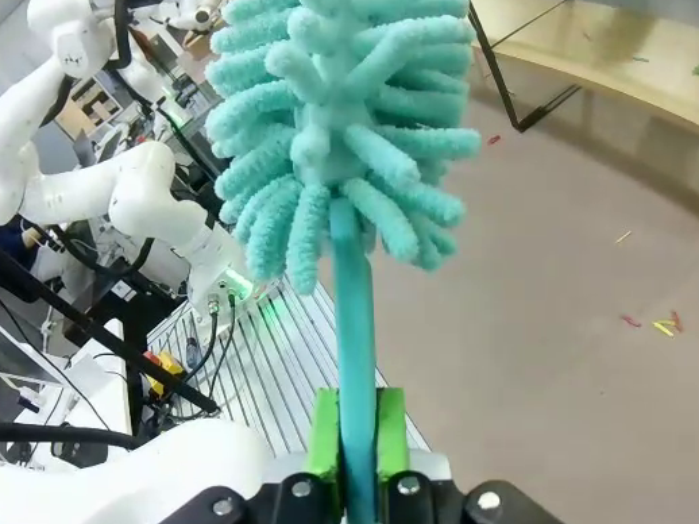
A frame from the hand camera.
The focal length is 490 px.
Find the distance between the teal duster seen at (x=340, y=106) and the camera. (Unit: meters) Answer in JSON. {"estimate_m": 0.106}
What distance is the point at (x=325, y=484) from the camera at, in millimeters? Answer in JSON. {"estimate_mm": 101}
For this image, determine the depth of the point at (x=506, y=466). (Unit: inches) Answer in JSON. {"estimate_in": 18.3}
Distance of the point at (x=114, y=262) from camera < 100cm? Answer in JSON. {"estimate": false}
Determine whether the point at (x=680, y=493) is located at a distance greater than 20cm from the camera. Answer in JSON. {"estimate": true}
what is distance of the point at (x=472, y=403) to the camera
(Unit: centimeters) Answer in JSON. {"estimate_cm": 53.5}
